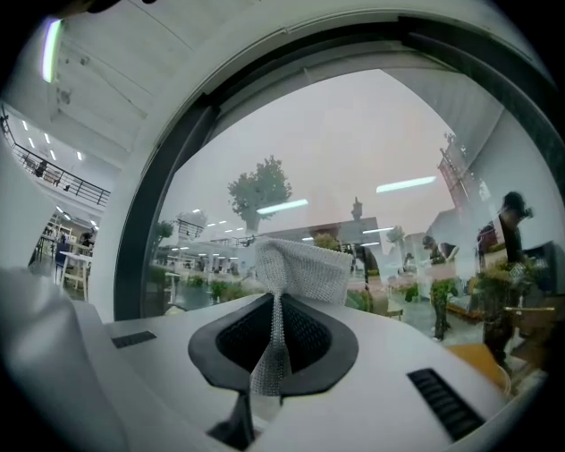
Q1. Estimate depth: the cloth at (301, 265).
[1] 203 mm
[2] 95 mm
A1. [2]

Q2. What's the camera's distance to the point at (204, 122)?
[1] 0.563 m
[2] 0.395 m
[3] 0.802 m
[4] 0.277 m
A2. [3]

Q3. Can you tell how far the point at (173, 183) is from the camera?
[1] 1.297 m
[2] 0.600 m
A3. [2]

